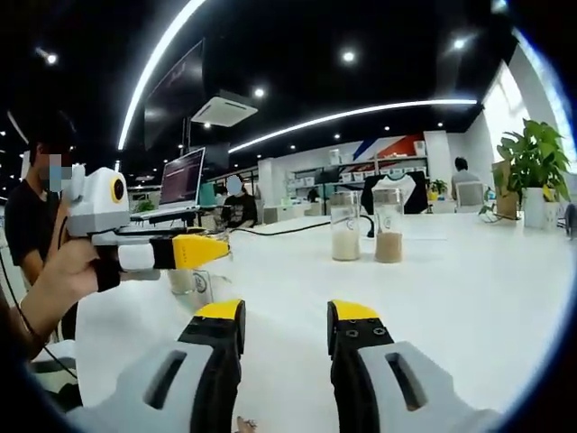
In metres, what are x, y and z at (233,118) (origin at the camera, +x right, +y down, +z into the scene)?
(-0.987, -1.861, 3.188)

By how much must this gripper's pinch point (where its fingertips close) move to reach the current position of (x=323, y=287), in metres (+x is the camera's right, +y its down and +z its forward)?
(0.038, 0.038, 0.107)

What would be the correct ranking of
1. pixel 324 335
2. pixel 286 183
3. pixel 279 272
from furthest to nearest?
pixel 286 183
pixel 279 272
pixel 324 335

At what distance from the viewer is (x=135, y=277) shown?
0.440 feet

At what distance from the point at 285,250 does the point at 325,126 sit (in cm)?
505.9

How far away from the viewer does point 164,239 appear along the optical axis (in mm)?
128

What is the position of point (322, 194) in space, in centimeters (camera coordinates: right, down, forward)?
(79.1, -48.2, 407.9)

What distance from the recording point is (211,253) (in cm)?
14.5

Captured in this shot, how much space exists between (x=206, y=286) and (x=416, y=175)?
1.18 meters

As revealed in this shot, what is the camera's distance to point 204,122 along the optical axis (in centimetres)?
309.6

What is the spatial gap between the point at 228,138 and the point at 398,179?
474.5 cm

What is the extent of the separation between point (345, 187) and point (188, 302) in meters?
5.33

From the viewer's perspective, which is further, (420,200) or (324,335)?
(420,200)

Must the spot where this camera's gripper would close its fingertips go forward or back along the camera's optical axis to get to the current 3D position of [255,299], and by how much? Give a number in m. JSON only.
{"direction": "forward", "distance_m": 0.089}

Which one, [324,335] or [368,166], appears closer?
[324,335]

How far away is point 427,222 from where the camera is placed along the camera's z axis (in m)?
0.59

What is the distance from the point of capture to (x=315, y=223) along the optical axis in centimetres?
86.7

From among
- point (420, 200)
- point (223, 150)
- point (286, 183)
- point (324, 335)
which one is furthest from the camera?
point (286, 183)

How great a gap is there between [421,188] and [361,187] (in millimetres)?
4204

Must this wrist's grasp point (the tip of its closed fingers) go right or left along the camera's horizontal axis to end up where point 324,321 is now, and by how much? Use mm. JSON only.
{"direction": "right", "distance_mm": 25}

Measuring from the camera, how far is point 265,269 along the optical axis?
0.32m

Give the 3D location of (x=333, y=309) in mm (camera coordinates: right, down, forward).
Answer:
(24, 48, 87)

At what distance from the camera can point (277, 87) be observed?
2815 mm

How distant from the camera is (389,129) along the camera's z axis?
4325 millimetres

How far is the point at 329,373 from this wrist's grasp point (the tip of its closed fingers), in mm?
63

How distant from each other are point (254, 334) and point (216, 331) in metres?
0.09
